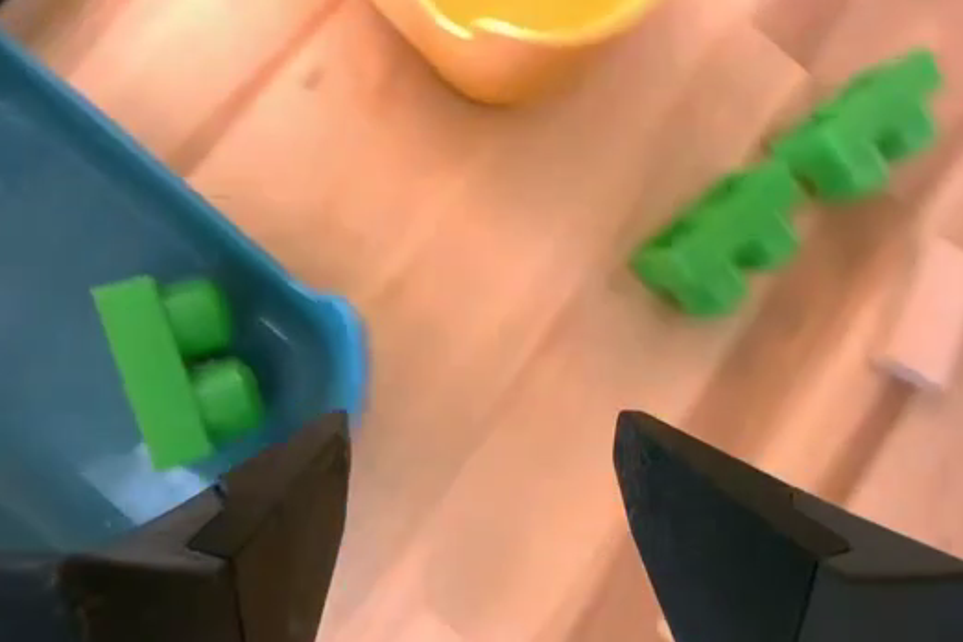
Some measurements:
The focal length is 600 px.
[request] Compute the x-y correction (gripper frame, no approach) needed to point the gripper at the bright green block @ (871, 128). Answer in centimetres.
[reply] 16.8 centimetres to the right / 5.4 centimetres up
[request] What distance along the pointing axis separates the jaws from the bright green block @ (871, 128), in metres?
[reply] 0.163 metres
